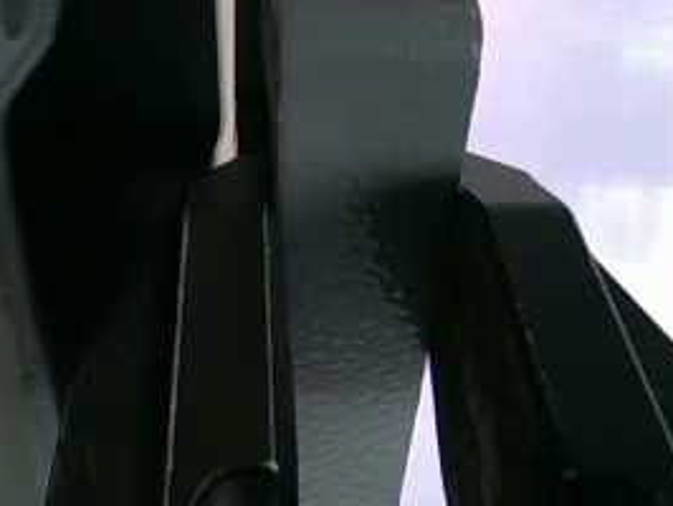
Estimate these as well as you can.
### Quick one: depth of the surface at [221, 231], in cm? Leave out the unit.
7.7

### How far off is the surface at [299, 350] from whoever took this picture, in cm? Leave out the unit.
9.2

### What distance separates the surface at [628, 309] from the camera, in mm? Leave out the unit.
73

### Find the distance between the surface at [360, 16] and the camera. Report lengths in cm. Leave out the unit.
7.3

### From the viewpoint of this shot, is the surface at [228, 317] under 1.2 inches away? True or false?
False

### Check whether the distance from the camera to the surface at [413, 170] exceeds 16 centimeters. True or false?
False

